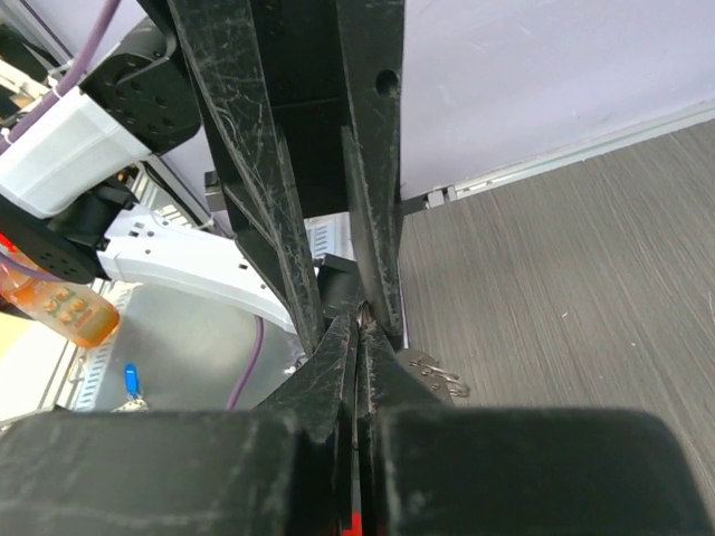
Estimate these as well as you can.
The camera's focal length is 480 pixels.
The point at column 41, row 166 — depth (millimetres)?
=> 354 millimetres
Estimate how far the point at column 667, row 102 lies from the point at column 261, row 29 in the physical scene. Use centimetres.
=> 70.4 centimetres
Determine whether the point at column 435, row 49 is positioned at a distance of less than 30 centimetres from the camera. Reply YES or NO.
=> NO
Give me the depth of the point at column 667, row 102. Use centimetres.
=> 65.7 centimetres
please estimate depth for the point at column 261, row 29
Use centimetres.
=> 14.7 centimetres
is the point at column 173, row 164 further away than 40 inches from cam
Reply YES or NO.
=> NO
